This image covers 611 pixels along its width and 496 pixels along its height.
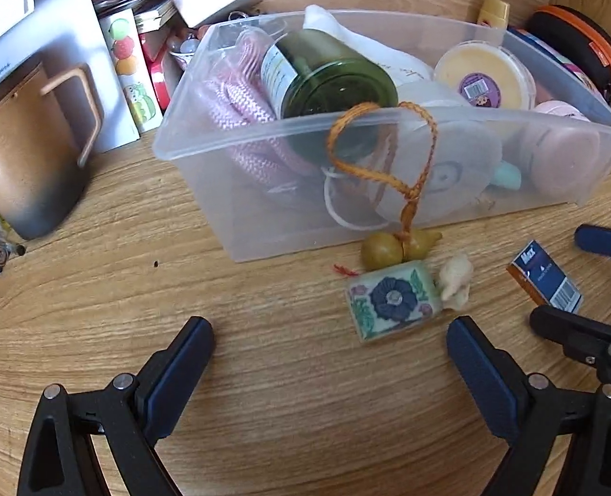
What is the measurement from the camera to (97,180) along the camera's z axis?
0.183 metres

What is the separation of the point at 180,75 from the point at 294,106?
21.1cm

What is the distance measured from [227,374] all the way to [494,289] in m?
0.130

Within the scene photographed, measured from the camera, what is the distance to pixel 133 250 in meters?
0.146

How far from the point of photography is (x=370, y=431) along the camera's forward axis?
9.5cm

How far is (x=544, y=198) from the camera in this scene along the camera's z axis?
138 mm

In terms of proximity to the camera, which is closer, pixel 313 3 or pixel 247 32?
pixel 247 32

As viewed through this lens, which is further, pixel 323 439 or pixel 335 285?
pixel 335 285

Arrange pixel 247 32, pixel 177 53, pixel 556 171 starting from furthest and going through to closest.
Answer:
pixel 177 53
pixel 247 32
pixel 556 171

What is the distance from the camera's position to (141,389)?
0.222 ft

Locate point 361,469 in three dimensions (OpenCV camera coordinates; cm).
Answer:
(1.9, 8.4, 8.7)

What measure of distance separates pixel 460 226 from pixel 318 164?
98 millimetres

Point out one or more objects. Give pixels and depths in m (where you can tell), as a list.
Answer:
- gourd charm [398, 249]: 0.121 m
- brown mug [21, 153]
- seashell [456, 280]: 0.113 m
- floral tile [391, 306]: 0.111 m
- green bottle [327, 72]: 0.075 m

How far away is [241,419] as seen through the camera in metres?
0.100

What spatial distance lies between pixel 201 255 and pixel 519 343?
0.532 ft

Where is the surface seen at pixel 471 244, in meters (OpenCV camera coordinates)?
(0.087, -0.001, 0.138)

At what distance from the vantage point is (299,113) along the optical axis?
8.2cm

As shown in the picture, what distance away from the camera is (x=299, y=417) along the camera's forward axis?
100 millimetres
